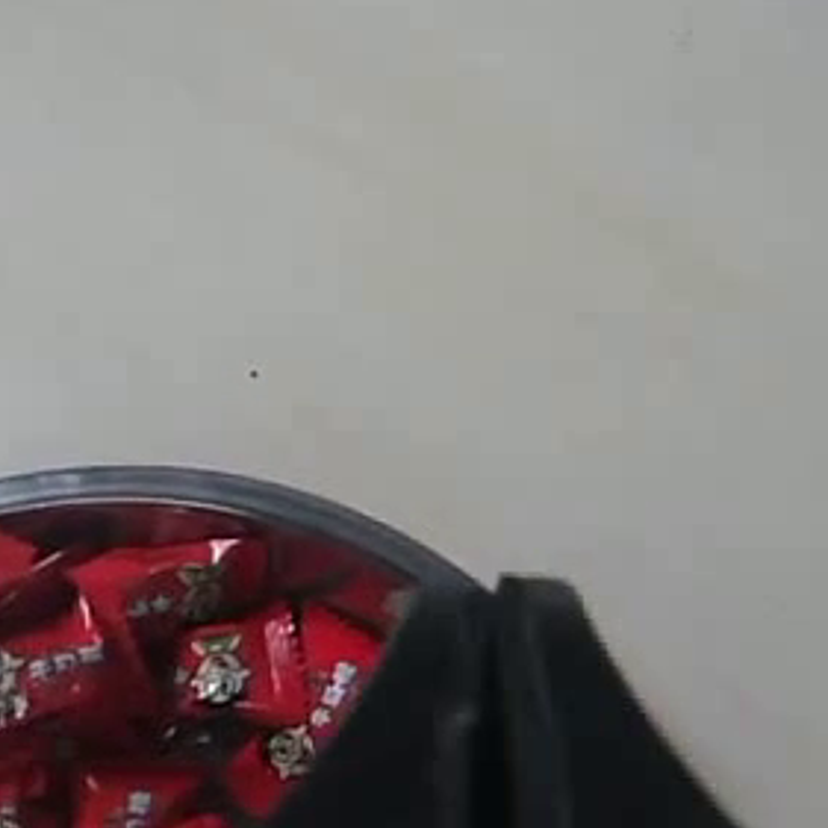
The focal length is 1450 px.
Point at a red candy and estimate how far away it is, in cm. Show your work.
Location: (240, 667)
Endpoints: (171, 679), (299, 661)
Span in pixels = √((299 - 171)² + (679 - 661)²) = 129 px
Real span ≈ 2.7 cm
Distance = focal length · real span / span in pixels = 1450 · 2.7 / 129 = 30.3 cm
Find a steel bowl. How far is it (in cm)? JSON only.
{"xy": [69, 505], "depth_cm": 30.4}
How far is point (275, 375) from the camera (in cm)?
36.4
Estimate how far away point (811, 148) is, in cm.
41.1
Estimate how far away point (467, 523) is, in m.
0.347
